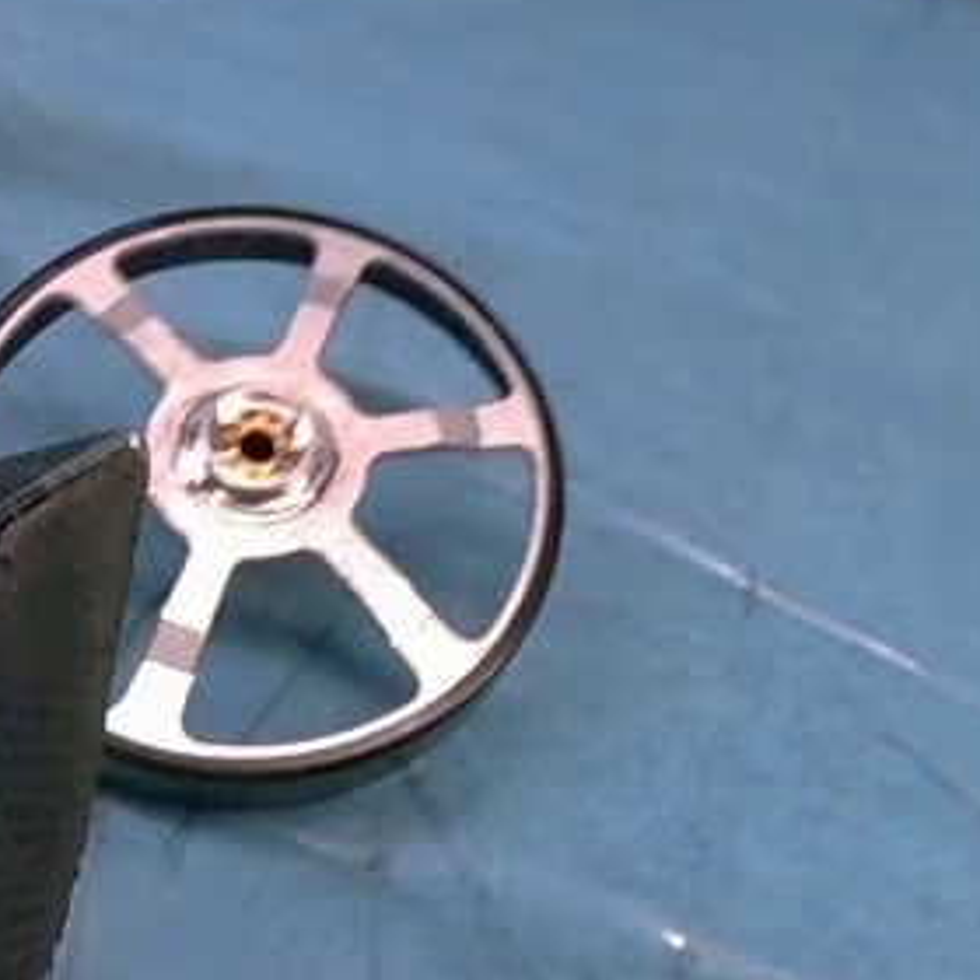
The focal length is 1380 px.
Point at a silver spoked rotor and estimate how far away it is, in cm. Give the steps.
Pixel: (260, 446)
Edge pixels: (100, 239), (440, 731)
Span in pixels = sqrt((440 - 100)^2 + (731 - 239)^2) = 598 px
Actual span: about 8.4 cm
Depth = focal length * actual span / span in pixels = 1380 * 8.4 / 598 = 19.4 cm
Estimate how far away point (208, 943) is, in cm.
16.2
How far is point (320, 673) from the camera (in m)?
0.192
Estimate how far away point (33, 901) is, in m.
0.076
